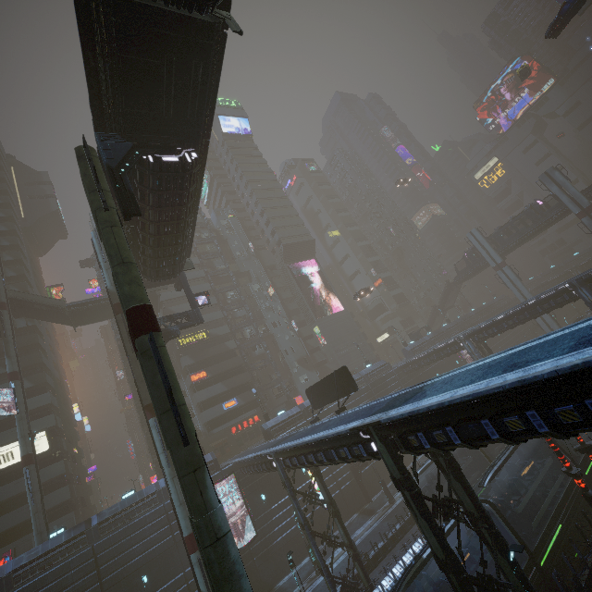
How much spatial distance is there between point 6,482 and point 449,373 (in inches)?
1970

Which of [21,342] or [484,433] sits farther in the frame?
[21,342]

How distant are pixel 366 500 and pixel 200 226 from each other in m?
57.7

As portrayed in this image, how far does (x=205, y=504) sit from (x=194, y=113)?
17.2 meters

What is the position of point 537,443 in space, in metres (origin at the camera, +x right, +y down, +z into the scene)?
(17.30, 10.55, 21.17)

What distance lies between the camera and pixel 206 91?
588 inches

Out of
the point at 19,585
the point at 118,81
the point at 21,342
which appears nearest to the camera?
the point at 118,81

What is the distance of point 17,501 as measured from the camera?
1359 inches

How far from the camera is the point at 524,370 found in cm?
755

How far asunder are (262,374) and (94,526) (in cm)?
3098

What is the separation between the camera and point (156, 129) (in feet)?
50.2

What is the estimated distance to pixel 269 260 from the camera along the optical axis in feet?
228

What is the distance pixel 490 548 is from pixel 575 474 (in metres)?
6.25

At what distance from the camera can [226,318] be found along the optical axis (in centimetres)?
5466

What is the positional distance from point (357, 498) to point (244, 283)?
42.9 metres

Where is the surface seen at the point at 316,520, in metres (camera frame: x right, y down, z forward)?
(2.39, 25.74, 33.97)

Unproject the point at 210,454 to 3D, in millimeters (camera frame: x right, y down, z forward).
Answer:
(-9792, 18155, 33875)

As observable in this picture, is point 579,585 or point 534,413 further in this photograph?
point 579,585

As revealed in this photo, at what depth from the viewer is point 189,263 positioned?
27.1m

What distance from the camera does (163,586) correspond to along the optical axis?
26.6 meters

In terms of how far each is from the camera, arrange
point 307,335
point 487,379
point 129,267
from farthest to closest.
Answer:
point 307,335 → point 129,267 → point 487,379

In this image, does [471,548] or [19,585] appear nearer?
[471,548]

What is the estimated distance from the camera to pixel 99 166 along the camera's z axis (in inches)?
486
